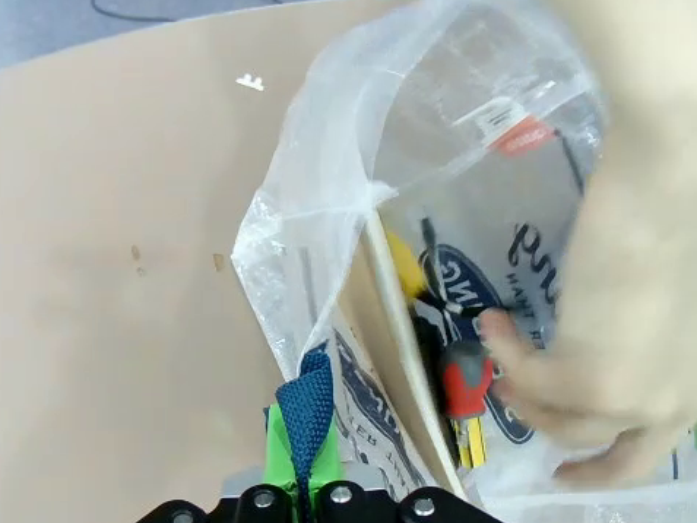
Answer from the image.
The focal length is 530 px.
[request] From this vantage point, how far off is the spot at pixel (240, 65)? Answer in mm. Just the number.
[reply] 379
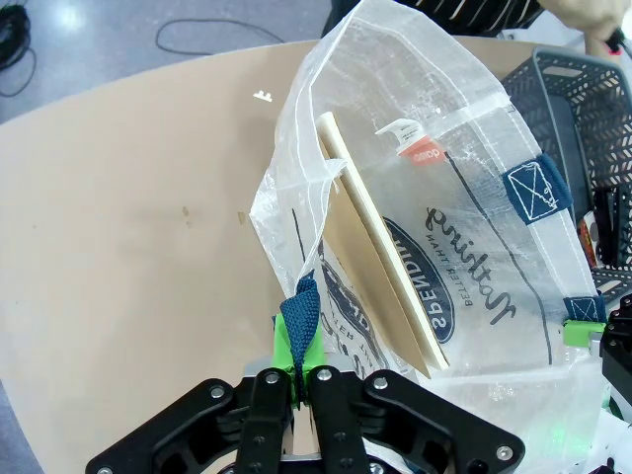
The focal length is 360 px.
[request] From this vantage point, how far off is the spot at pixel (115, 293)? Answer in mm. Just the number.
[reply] 342
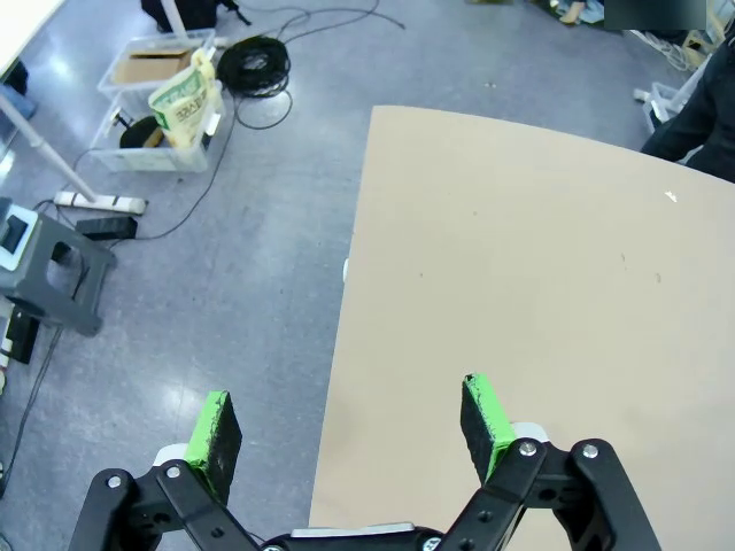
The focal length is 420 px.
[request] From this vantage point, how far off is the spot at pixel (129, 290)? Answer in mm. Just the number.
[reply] 1409
